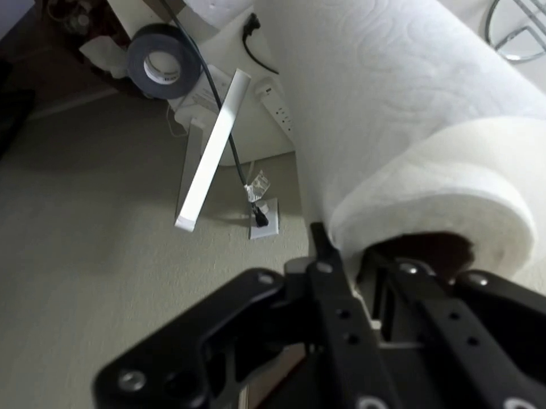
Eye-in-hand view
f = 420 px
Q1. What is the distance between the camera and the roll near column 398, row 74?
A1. 13.5 cm

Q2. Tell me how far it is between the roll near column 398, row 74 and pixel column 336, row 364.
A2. 9.6 cm

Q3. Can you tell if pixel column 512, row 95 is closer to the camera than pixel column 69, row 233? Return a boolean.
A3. true

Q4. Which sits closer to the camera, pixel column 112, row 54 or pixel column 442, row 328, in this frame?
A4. pixel column 442, row 328

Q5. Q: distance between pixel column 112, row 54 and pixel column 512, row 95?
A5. 130.2 cm

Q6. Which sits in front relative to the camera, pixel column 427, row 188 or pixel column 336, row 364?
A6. pixel column 336, row 364

